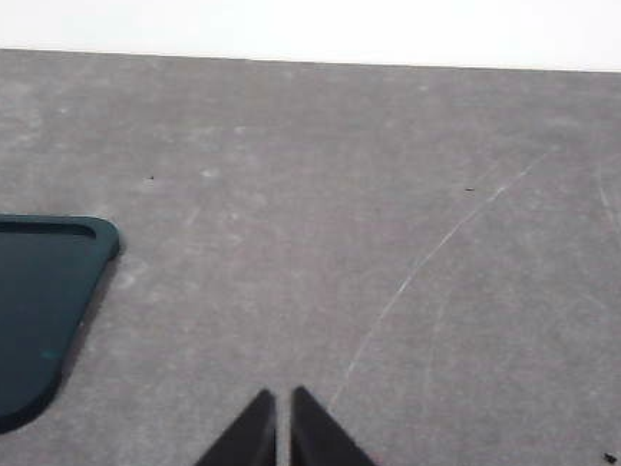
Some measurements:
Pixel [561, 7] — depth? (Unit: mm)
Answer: around 679 mm
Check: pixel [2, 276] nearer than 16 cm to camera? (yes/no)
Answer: no
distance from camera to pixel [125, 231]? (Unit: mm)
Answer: around 390 mm
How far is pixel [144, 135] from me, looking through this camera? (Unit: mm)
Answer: around 516 mm
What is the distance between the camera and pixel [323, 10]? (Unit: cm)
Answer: around 67.4 cm
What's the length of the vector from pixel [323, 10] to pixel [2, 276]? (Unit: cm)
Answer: around 45.5 cm
